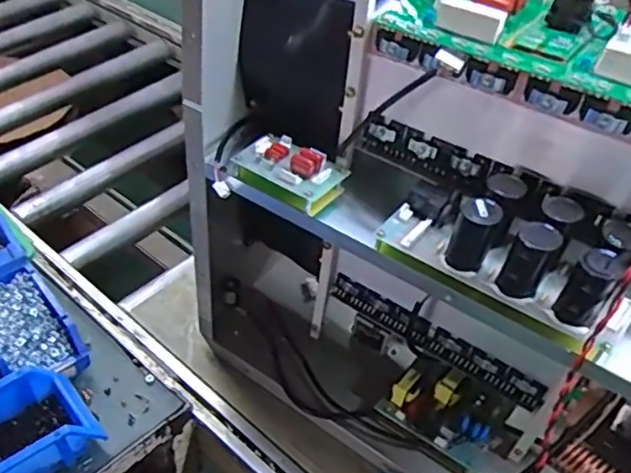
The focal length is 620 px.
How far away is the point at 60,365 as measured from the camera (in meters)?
0.69

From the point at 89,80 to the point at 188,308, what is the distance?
71.5 cm

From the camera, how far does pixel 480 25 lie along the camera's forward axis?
50.4 centimetres

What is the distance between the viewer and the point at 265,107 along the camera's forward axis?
688 mm

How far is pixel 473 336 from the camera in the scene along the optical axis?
2.156 ft

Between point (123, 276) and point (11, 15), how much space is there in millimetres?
779

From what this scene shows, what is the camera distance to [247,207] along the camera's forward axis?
0.75 m

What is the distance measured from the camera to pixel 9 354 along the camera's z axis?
0.67 m

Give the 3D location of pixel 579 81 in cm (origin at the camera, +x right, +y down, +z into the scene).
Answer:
(17.7, -10.3, 47.9)

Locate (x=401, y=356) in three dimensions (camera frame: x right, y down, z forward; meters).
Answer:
(0.105, 0.152, 0.788)

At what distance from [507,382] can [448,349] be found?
6.7cm

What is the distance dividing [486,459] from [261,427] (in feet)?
0.84

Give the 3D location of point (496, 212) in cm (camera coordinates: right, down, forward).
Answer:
(12.8, -1.4, 48.3)

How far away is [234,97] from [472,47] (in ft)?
0.77

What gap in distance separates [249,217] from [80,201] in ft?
1.45

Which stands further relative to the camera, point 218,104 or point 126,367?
point 126,367

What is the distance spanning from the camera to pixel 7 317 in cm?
70.1

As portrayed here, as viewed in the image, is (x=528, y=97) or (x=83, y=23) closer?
(x=528, y=97)

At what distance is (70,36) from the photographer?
1416 millimetres

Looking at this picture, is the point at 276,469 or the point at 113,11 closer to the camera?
the point at 276,469

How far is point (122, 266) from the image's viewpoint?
1211mm

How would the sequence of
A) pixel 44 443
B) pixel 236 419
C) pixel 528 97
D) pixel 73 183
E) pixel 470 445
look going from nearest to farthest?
pixel 528 97
pixel 44 443
pixel 470 445
pixel 236 419
pixel 73 183

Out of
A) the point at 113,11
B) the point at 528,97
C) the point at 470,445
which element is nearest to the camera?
the point at 528,97
